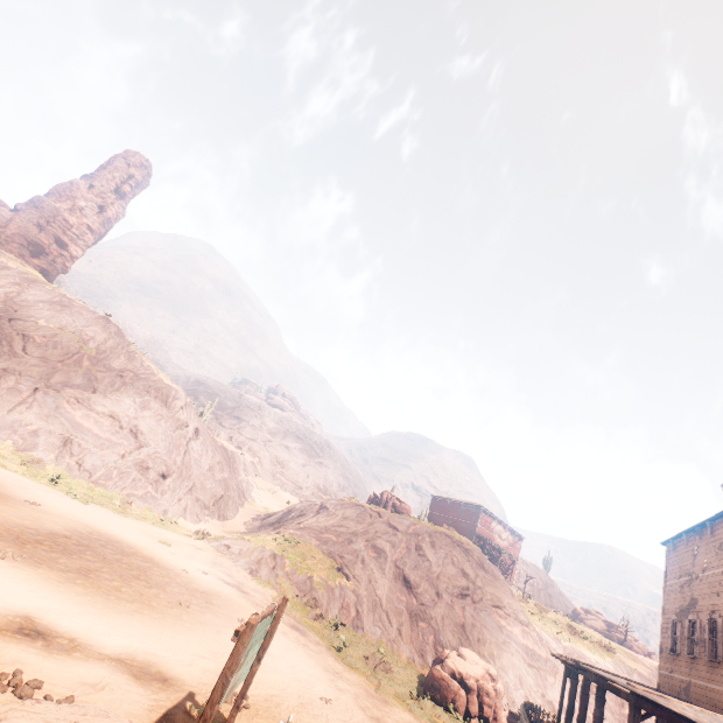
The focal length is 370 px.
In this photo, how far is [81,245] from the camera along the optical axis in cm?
5602

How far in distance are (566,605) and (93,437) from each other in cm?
7282

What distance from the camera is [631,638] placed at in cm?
5017

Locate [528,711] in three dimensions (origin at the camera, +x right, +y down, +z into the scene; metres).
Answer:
(8.88, 18.66, 19.51)

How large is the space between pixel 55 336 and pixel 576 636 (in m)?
49.3

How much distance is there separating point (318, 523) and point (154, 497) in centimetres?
1265

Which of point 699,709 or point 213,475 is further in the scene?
point 213,475

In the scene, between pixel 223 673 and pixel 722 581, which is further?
pixel 722 581

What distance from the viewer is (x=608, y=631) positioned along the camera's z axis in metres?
51.5

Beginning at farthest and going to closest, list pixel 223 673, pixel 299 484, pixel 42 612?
pixel 299 484
pixel 42 612
pixel 223 673

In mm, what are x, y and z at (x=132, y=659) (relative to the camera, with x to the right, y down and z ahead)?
(-4742, 6195, 7729)

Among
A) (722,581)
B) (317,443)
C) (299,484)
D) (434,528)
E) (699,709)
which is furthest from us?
(317,443)

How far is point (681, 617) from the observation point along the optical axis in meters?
16.9

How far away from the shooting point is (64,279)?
71629mm

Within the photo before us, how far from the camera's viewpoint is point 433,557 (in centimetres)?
2765

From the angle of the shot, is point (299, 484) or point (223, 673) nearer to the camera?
point (223, 673)

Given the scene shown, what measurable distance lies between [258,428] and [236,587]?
158 ft

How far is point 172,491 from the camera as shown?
2908 cm

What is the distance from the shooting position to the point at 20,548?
1046cm

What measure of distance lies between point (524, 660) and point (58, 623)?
26.8m

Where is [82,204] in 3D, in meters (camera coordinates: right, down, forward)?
(-40.58, -22.62, 55.00)

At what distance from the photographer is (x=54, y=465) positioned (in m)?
23.6

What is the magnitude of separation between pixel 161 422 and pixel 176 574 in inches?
738
